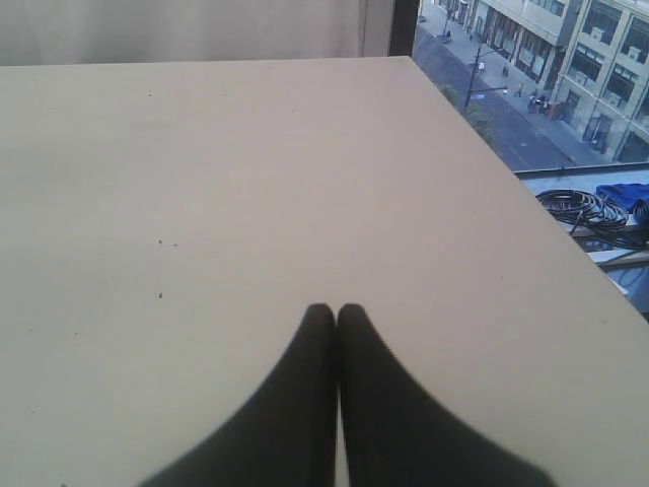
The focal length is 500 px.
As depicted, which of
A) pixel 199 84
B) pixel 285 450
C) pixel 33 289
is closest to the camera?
pixel 285 450

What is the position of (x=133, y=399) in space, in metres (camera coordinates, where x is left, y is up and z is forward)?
(0.106, -0.099, 0.280)

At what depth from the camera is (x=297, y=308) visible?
1.112ft

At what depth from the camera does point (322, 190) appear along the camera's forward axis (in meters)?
0.46

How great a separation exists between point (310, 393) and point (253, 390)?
0.22 meters

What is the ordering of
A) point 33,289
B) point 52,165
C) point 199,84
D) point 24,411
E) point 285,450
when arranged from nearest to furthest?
1. point 285,450
2. point 24,411
3. point 33,289
4. point 52,165
5. point 199,84

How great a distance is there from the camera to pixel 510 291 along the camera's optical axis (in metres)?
0.36

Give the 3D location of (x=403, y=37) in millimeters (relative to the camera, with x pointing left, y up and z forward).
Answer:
(-131, 304, 829)

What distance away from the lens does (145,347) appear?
0.31 m

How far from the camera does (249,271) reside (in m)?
0.37

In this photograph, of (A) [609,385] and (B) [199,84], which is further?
(B) [199,84]

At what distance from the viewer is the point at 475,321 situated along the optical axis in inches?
13.30

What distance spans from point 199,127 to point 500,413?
0.41m

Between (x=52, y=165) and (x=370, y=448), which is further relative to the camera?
(x=52, y=165)

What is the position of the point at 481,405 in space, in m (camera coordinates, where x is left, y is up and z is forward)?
(-0.090, -0.105, 0.287)

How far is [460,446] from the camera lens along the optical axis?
0.06 metres

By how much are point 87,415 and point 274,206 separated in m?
0.22

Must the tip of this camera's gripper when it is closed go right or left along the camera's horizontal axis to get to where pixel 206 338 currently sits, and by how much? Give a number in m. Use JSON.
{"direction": "left", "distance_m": 0.076}

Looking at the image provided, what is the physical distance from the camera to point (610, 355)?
320 mm

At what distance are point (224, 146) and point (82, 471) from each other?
1.086ft

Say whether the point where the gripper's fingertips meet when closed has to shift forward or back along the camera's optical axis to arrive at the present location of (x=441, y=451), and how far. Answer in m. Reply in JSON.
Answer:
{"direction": "back", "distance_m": 0.059}

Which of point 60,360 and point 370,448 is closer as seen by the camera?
point 370,448

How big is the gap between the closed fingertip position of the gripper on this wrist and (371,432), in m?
0.05

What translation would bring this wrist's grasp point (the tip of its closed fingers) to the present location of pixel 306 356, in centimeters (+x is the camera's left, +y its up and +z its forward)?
(0.5, 0.9, -3.0)

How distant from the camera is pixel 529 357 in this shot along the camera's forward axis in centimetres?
31.6

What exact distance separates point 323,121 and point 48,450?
41.7 cm

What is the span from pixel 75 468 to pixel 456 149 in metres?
0.44
